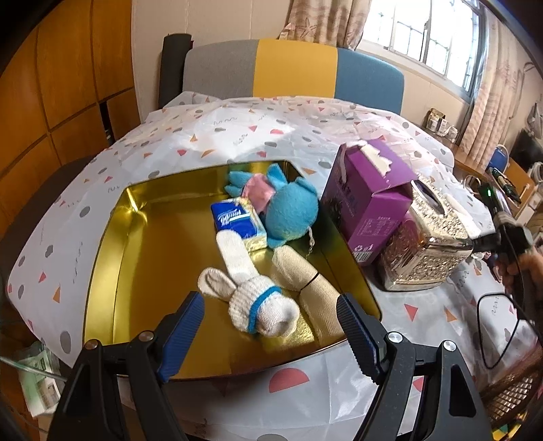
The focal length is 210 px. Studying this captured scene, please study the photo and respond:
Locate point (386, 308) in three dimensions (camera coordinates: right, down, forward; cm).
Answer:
(14.5, 8.9, 21.9)

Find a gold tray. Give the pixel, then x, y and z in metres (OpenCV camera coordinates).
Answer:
(102,258), at (-0.202, 0.025, 0.192)

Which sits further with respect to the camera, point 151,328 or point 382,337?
point 151,328

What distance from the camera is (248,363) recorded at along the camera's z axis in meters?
0.173

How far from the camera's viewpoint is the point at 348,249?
205 millimetres

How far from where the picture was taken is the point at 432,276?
211 mm

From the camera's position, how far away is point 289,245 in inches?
10.61

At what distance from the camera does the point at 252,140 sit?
0.478 m

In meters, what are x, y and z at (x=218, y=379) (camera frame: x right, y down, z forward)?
(-0.049, 0.137, 0.162)

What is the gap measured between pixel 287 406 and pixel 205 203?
0.984 feet

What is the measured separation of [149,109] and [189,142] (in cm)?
110.9

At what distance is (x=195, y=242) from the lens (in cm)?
26.8

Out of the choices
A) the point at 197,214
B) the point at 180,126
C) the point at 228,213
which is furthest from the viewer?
the point at 180,126

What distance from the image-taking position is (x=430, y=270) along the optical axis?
20.0cm

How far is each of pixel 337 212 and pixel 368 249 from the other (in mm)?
59

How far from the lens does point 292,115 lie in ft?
2.347

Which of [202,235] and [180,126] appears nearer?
[202,235]

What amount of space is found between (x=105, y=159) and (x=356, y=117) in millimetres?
895
